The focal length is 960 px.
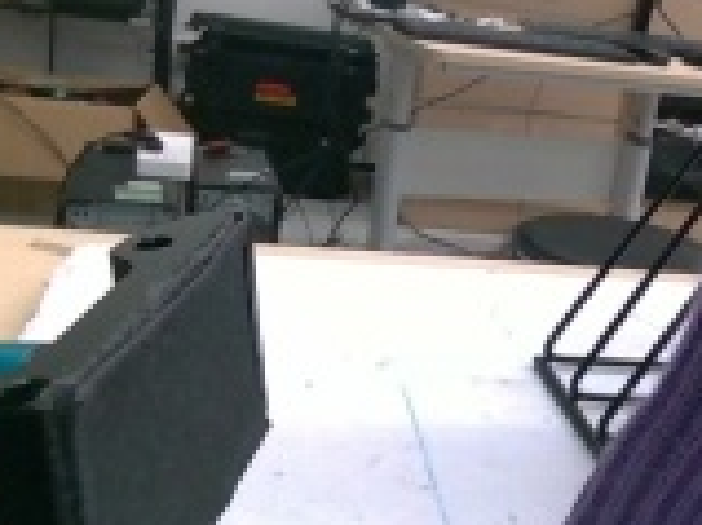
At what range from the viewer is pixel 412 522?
27.0 centimetres

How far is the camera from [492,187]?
2130 mm

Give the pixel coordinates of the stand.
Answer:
(629,355)

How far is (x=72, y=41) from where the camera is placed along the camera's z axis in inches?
126.31

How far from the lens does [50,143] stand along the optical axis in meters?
2.540

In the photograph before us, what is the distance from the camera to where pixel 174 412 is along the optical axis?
86mm

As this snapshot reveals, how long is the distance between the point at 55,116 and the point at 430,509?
2400mm

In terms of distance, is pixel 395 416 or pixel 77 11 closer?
pixel 395 416

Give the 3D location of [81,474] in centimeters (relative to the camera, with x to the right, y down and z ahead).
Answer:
(-1.8, 1.5, 7.3)

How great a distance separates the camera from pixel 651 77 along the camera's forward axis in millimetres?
1586

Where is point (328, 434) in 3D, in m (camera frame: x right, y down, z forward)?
(-0.006, 0.055, 0.316)

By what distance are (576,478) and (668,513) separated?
76 millimetres

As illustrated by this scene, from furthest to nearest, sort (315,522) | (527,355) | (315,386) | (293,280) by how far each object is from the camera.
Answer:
(293,280)
(527,355)
(315,386)
(315,522)

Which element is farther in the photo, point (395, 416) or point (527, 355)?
point (527, 355)

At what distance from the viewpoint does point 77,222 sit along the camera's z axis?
153.0 cm

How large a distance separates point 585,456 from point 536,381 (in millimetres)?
54

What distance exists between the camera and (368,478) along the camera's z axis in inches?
11.43
